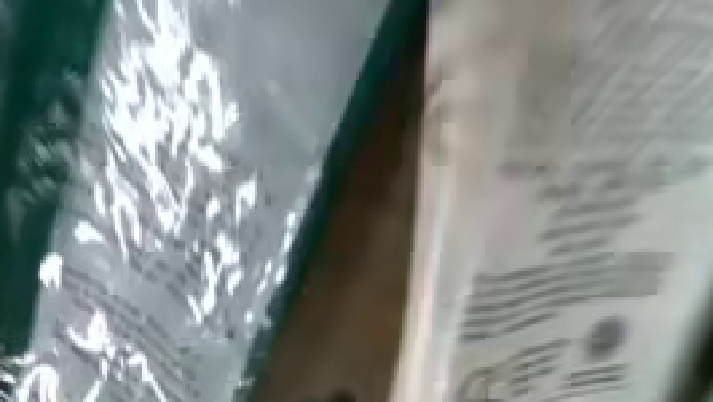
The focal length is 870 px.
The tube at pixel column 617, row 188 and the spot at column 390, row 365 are 8 centimeters apart.
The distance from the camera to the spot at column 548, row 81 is 11 centimeters.
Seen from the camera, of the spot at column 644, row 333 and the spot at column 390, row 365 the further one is the spot at column 390, row 365.
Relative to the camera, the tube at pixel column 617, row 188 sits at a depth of 12 centimeters.
